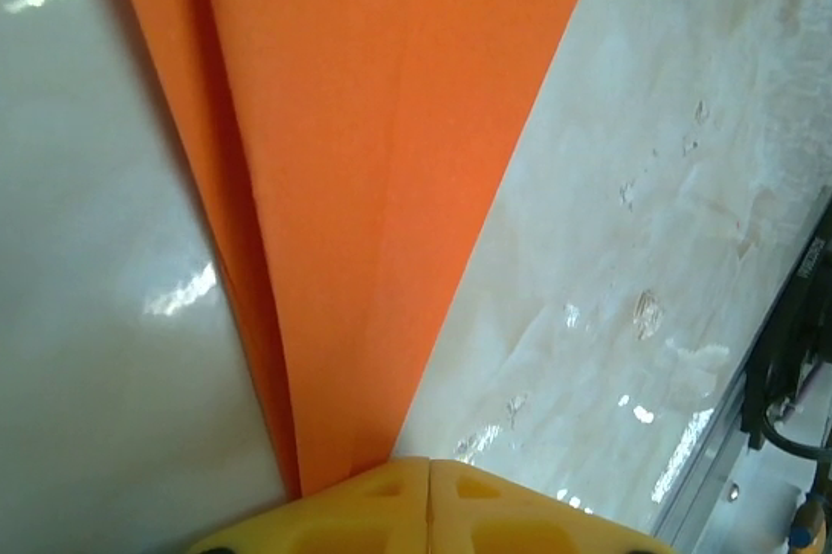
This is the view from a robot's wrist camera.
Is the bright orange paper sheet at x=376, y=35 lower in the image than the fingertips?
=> no
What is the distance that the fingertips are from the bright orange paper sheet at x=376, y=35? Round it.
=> approximately 7cm
